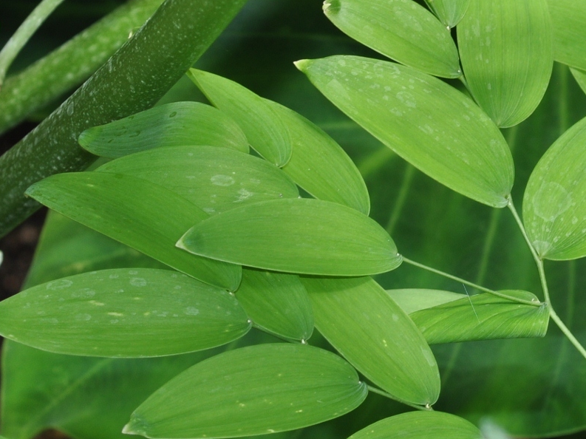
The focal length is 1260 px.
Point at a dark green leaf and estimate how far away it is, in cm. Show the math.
Position in the image: (250, 395)
Edges: (132, 415), (358, 378)
Size in pixels = √((358 - 132)² + (415 - 378)²) = 229 px
Real size ≈ 6.5 cm
Depth = focal length · real size / size in pixels = 1260 · 6.5 / 229 = 35.8 cm
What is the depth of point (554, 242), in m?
0.37
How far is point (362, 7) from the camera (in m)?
0.38
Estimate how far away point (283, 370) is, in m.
0.36
